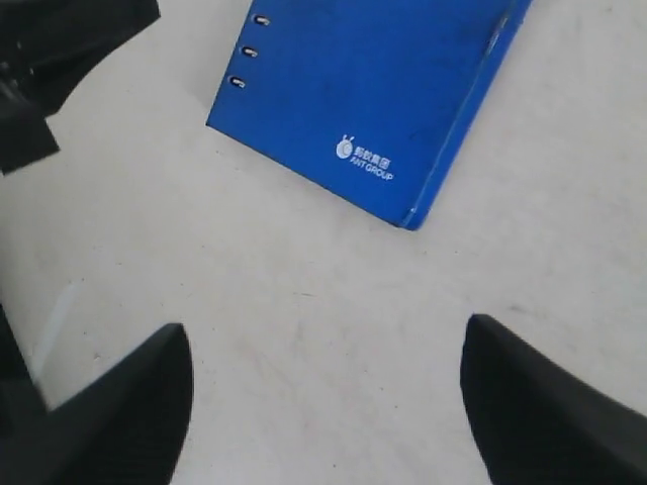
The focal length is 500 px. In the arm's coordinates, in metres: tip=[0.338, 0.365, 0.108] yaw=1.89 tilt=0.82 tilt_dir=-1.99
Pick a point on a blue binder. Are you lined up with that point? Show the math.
Blue binder: pixel (360, 93)
Spot straight below the gripper: (483, 335)
Error right in the image ≈ -0.048 m
Error up in the image ≈ 0.113 m
Image right, in the arm's axes = (cos(yaw), sin(yaw)) = (cos(1.89), sin(1.89)) = (-0.314, 0.949)
Image up, in the arm's axes = (-sin(yaw), cos(yaw)) = (-0.949, -0.314)
Move = error right * image right + error up * image up = -0.048 * (-0.314, 0.949) + 0.113 * (-0.949, -0.314) = (-0.092, -0.081) m
Goal = tip + move = (0.338, 0.365) + (-0.092, -0.081) = (0.246, 0.284) m
Length of the move = sqrt((-0.092)^2 + (-0.081)^2) = 0.123 m
Lined up (within 0.02 m)? 0.123 >= 0.02, so no
